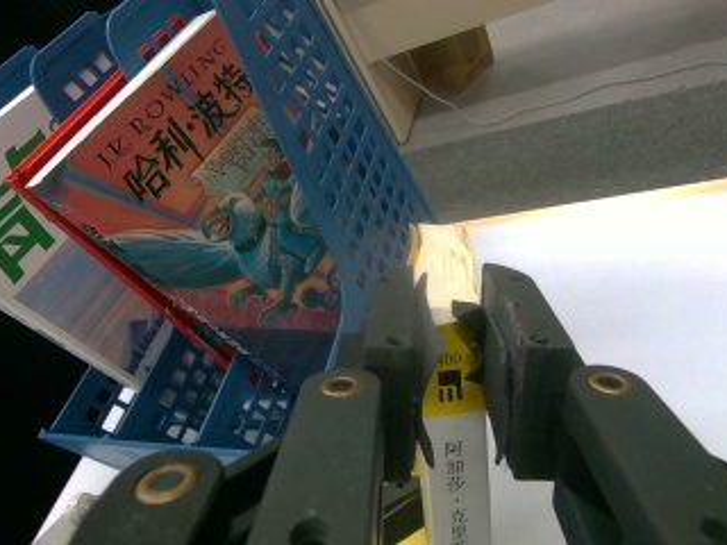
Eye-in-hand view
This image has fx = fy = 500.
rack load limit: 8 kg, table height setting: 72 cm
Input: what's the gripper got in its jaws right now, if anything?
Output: a book, seen spine-on
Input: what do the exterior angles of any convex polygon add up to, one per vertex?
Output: They always add up to 360 degrees.
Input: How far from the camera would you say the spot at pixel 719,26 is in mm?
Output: The depth is 1424 millimeters.
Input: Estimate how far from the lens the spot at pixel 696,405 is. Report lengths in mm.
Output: It's roughly 265 millimeters from the lens.
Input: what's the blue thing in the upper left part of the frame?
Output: It's a plastic rack with a perforated lattice side.
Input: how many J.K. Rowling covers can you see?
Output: one
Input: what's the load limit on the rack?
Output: 8 kg
